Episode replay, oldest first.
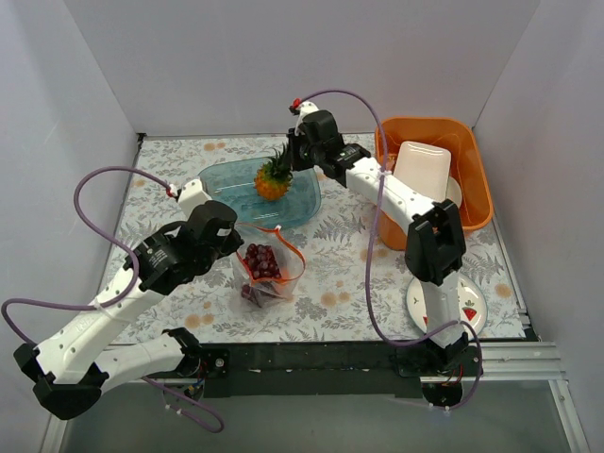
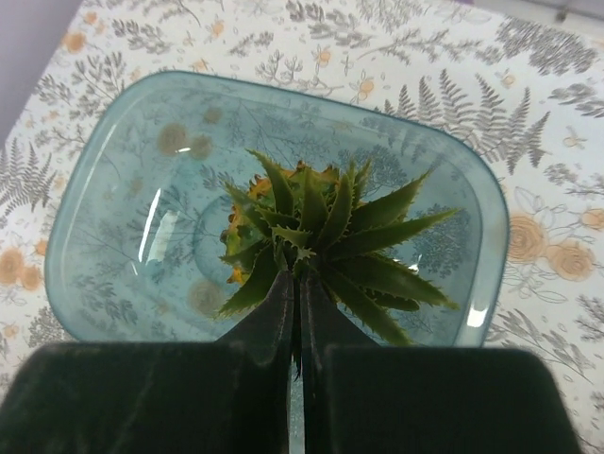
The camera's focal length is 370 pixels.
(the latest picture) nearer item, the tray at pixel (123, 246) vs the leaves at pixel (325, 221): The leaves.
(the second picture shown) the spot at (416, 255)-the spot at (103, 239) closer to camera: The spot at (416, 255).
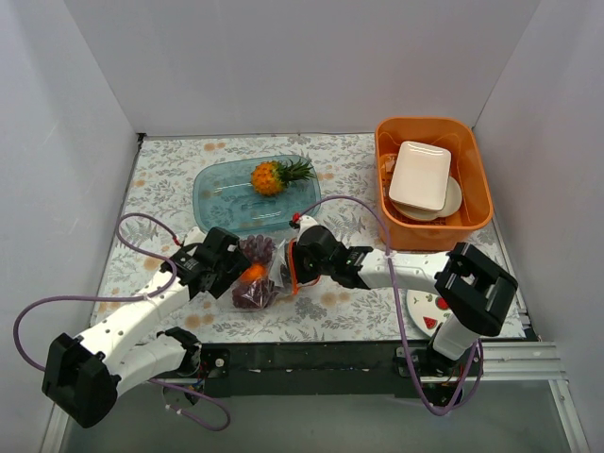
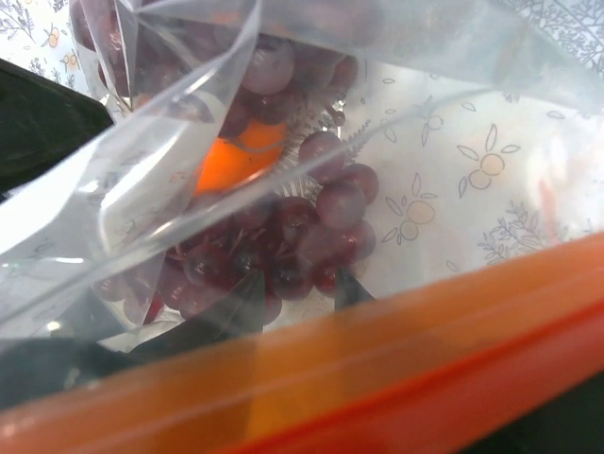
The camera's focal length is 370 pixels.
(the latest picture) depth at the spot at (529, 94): 15cm.
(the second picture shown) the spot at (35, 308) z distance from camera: 43cm.
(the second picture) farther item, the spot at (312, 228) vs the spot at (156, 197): The spot at (156, 197).
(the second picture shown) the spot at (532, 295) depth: 29cm.
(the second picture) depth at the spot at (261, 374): 4cm.
